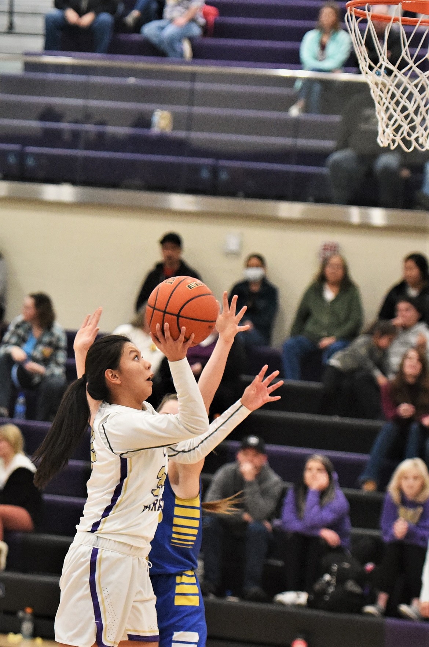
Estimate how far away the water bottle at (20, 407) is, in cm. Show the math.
Opposite edges: (22, 391), (19, 419)
Actual span: about 24.4 cm
Span in pixels = sqrt((22 - 19)^2 + (419 - 391)^2) = 28 px
Focal length: about 1800 px
Depth = focal length * actual span / span in pixels = 1800 * 24.4 / 28 = 1568.6 cm
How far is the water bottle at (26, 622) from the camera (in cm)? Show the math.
Opposite edges: (25, 607), (27, 639)
Actual span: about 22.9 cm
Span in pixels = sqrt((27 - 25)^2 + (639 - 607)^2) = 32 px
Depth = focal length * actual span / span in pixels = 1800 * 22.9 / 32 = 1288.1 cm
